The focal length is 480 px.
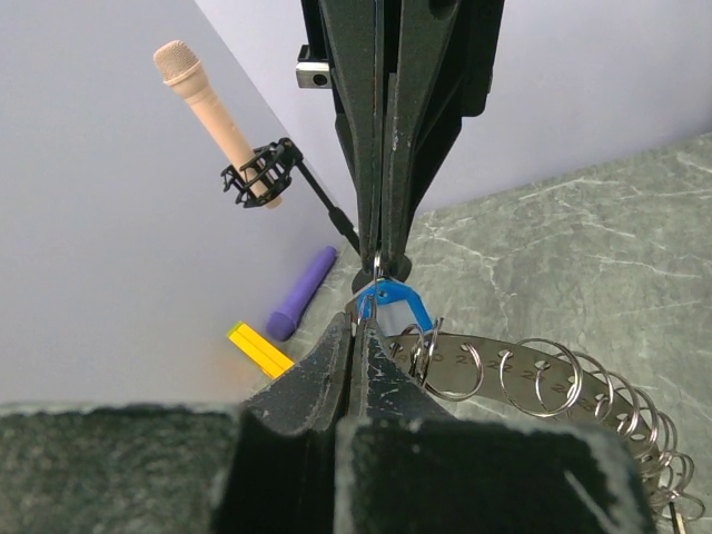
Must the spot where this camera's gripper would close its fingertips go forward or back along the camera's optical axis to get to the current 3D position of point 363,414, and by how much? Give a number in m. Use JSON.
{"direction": "back", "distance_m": 0.073}

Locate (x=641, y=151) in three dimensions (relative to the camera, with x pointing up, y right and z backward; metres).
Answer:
(0.165, 0.410, -0.668)

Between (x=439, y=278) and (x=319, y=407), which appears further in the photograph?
(x=439, y=278)

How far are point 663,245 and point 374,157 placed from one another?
504mm

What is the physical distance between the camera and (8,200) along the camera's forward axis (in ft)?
1.916

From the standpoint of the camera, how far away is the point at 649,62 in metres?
0.627

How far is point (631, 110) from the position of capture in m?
0.676

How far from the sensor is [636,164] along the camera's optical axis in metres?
0.655

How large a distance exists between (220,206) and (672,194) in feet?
2.161

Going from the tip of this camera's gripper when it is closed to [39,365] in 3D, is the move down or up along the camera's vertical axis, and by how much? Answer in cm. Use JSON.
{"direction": "down", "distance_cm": 9.8}

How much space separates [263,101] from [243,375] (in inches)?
19.97

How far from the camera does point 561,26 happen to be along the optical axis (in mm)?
640

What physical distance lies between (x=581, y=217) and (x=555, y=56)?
0.774 ft

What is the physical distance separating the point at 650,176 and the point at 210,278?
655mm

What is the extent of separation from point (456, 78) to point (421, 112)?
4.2cm

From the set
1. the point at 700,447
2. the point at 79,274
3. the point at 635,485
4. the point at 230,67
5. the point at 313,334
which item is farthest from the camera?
the point at 230,67

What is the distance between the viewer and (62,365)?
59.9cm

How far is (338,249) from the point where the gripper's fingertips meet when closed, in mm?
845

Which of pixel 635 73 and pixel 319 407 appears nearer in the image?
pixel 319 407

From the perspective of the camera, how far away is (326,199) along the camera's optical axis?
730 millimetres

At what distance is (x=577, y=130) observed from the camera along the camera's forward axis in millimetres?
728

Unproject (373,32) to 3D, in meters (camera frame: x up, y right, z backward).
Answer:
(0.068, 0.005, -0.139)

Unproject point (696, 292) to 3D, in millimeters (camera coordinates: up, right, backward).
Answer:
(-25, 334, -452)

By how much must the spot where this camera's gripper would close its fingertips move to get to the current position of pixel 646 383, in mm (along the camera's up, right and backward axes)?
(-86, 260, -266)

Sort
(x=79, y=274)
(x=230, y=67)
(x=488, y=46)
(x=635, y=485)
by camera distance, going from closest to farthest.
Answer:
1. (x=635, y=485)
2. (x=488, y=46)
3. (x=79, y=274)
4. (x=230, y=67)

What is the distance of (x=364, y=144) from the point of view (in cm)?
14.5

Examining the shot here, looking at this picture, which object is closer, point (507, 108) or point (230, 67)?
point (507, 108)
